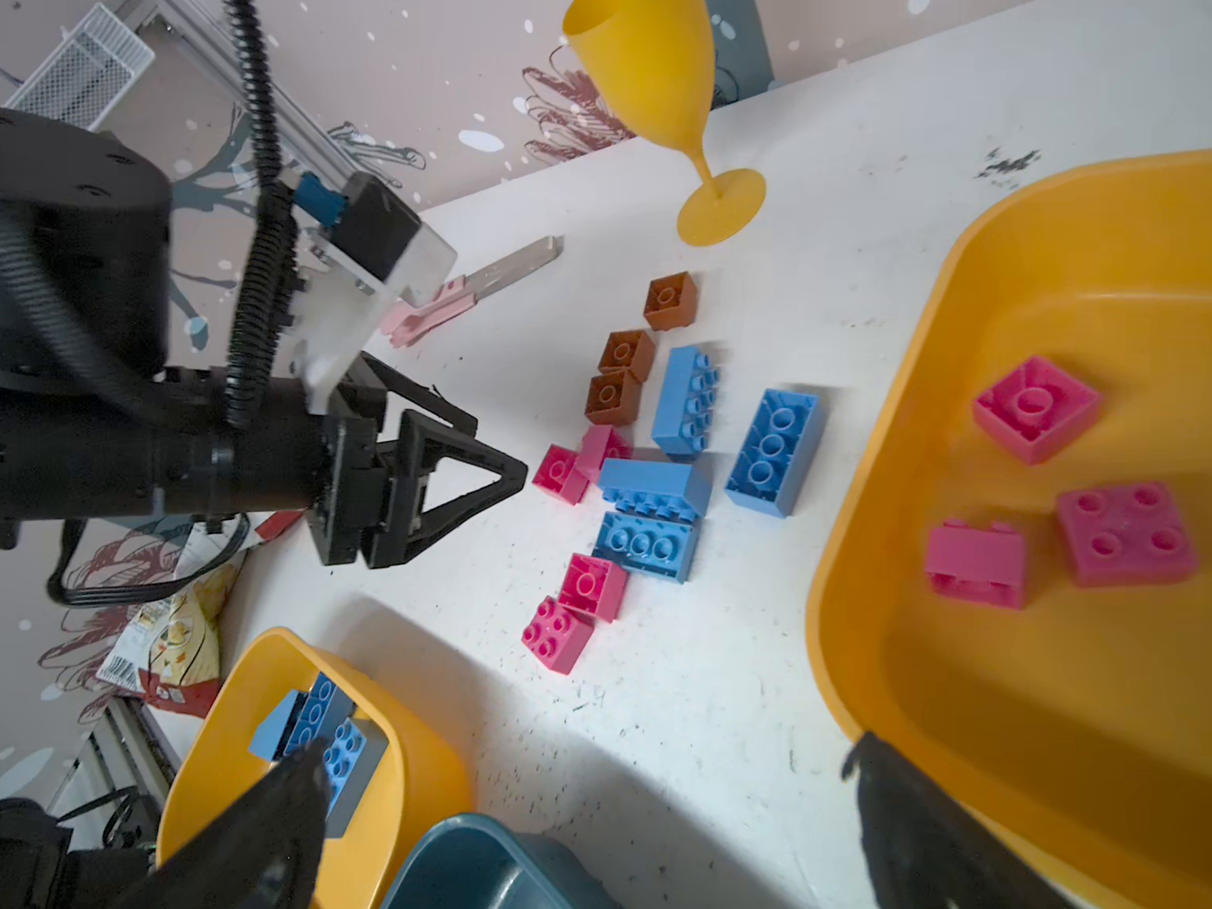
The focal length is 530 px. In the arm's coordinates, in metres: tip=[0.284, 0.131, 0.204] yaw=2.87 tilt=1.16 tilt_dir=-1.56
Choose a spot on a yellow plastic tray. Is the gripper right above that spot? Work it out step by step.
Yellow plastic tray: at (1134, 723)
Where the gripper would land: (828, 817)
Gap right in the picture ~ 0.113 m
Gap up in the picture ~ 0.023 m
Picture right, in the arm's axes = (cos(yaw), sin(yaw)) = (cos(2.87), sin(2.87)) = (-0.963, 0.268)
Picture up, in the arm's axes = (-sin(yaw), cos(yaw)) = (-0.268, -0.963)
Move = gap right * picture right + gap up * picture up = 0.113 * (-0.963, 0.268) + 0.023 * (-0.268, -0.963) = (-0.115, 0.008) m
Target = tip + move = (0.284, 0.131) + (-0.115, 0.008) = (0.169, 0.139) m
Length of the move = sqrt((-0.115)**2 + 0.008**2) = 0.115 m
Lined up (within 0.02 m)? 0.115 >= 0.02, so no
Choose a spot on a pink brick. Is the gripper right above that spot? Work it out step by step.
Pink brick: at (1124, 526)
Where the gripper would land: (828, 817)
Gap right in the picture ~ 0.133 m
Gap up in the picture ~ 0.082 m
Picture right, in the arm's axes = (cos(yaw), sin(yaw)) = (cos(2.87), sin(2.87)) = (-0.963, 0.268)
Picture up, in the arm's axes = (-sin(yaw), cos(yaw)) = (-0.268, -0.963)
Move = gap right * picture right + gap up * picture up = 0.133 * (-0.963, 0.268) + 0.082 * (-0.268, -0.963) = (-0.150, -0.043) m
Target = tip + move = (0.284, 0.131) + (-0.150, -0.043) = (0.134, 0.088) m
Length of the move = sqrt((-0.150)**2 + (-0.043)**2) = 0.156 m
Lined up (within 0.02 m)? 0.156 >= 0.02, so no
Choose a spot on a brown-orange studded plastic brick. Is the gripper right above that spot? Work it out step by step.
Brown-orange studded plastic brick: at (672, 293)
Where the gripper would land: (828, 817)
Gap right in the picture ~ -0.028 m
Gap up in the picture ~ 0.308 m
Picture right, in the arm's axes = (cos(yaw), sin(yaw)) = (cos(2.87), sin(2.87)) = (-0.963, 0.268)
Picture up, in the arm's axes = (-sin(yaw), cos(yaw)) = (-0.268, -0.963)
Move = gap right * picture right + gap up * picture up = -0.028 * (-0.963, 0.268) + 0.308 * (-0.268, -0.963) = (-0.056, -0.304) m
Target = tip + move = (0.284, 0.131) + (-0.056, -0.304) = (0.228, -0.173) m
Length of the move = sqrt((-0.056)**2 + (-0.304)**2) = 0.309 m
Lined up (within 0.02 m)? 0.309 >= 0.02, so no
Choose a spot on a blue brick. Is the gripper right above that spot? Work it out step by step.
Blue brick: at (777, 450)
Where the gripper would land: (828, 817)
Gap right in the picture ~ 0.017 m, ignoring height (the point only appears left of the landing spot because of the viewpoint)
Gap up in the picture ~ 0.165 m
Picture right, in the arm's axes = (cos(yaw), sin(yaw)) = (cos(2.87), sin(2.87)) = (-0.963, 0.268)
Picture up, in the arm's axes = (-sin(yaw), cos(yaw)) = (-0.268, -0.963)
Move = gap right * picture right + gap up * picture up = 0.017 * (-0.963, 0.268) + 0.165 * (-0.268, -0.963) = (-0.061, -0.154) m
Target = tip + move = (0.284, 0.131) + (-0.061, -0.154) = (0.223, -0.023) m
Length of the move = sqrt((-0.061)**2 + (-0.154)**2) = 0.166 m
Lined up (within 0.02 m)? 0.166 >= 0.02, so no
